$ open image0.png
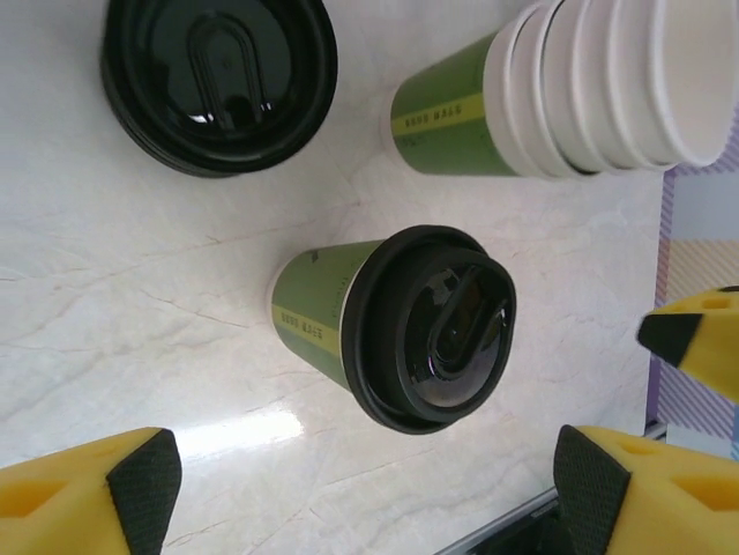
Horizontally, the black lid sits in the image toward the left.
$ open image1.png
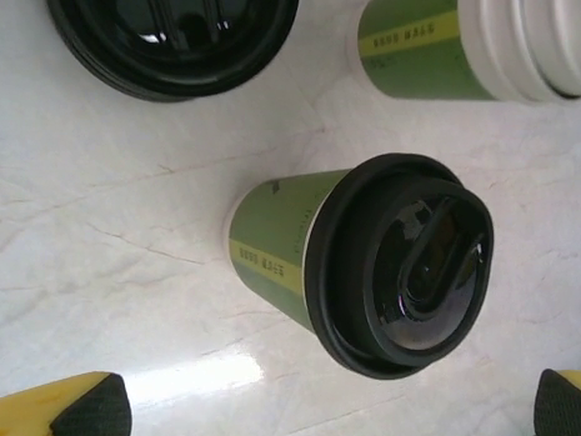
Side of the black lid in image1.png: left.
